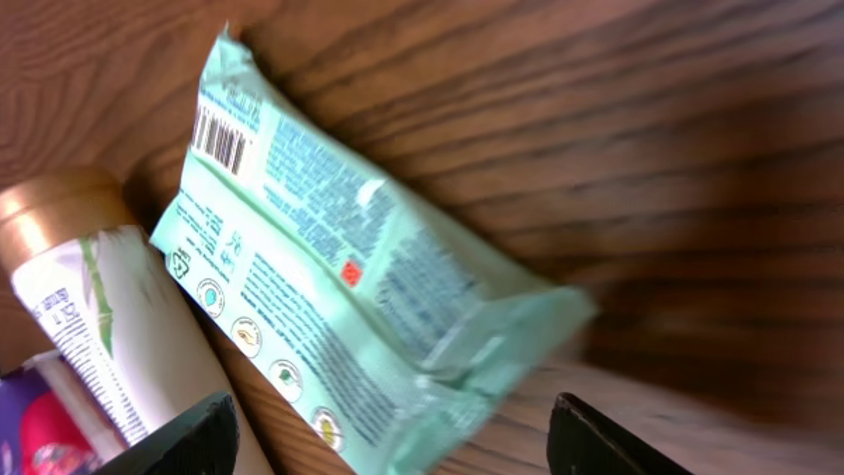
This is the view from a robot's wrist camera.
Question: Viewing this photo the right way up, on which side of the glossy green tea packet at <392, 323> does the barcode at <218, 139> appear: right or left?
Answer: left

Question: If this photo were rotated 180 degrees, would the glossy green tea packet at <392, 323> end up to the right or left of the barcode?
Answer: left

